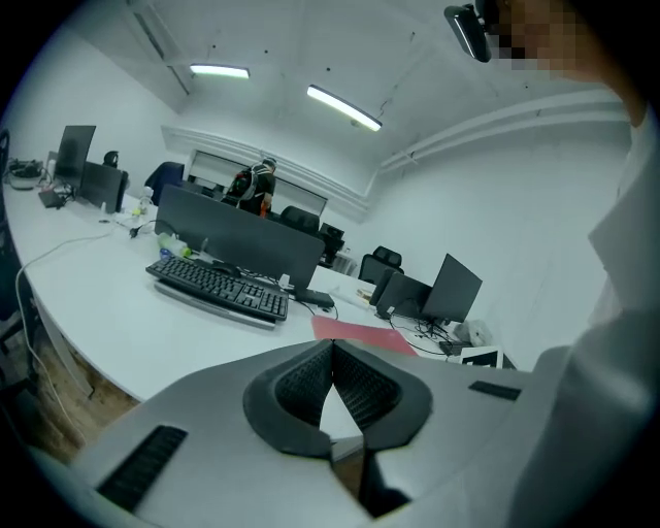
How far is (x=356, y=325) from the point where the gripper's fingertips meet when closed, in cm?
56.2

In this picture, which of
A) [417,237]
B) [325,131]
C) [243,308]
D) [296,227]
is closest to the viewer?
[243,308]

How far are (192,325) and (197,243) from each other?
0.449 m

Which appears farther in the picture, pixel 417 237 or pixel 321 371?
pixel 417 237

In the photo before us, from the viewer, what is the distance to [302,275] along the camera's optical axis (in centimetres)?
70.2

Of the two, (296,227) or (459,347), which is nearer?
(459,347)

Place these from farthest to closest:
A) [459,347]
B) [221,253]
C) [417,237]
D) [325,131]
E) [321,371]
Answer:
[325,131] → [417,237] → [459,347] → [221,253] → [321,371]

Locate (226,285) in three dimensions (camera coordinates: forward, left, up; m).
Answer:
(0.421, 0.321, -0.067)

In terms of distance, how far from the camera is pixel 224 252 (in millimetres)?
593

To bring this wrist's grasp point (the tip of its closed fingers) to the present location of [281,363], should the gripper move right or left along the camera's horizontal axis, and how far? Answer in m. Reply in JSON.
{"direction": "left", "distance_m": 0.035}

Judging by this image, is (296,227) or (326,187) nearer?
(296,227)

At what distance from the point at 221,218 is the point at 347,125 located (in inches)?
134.22

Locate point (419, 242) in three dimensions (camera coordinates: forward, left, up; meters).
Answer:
(1.989, -1.221, 0.284)

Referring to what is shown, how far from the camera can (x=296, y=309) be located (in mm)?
554

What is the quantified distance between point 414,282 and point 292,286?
676 mm

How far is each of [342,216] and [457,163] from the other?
262.5 cm

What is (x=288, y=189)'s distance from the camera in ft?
11.433

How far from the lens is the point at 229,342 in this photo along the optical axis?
0.290m

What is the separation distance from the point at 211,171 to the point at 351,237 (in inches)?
153.41

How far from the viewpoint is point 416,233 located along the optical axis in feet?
6.854

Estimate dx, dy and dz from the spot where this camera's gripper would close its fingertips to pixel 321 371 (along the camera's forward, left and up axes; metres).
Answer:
(-0.023, 0.014, -0.016)

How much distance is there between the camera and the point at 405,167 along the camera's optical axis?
2795 millimetres

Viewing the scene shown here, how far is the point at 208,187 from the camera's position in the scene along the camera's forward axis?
300.2cm

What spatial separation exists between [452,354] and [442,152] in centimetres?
290.5

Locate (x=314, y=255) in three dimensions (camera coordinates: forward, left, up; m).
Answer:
(0.686, 0.077, 0.035)

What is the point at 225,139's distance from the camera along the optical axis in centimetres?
228.3

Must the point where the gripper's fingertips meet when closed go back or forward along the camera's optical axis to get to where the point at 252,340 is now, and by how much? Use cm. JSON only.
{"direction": "forward", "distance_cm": 22.1}
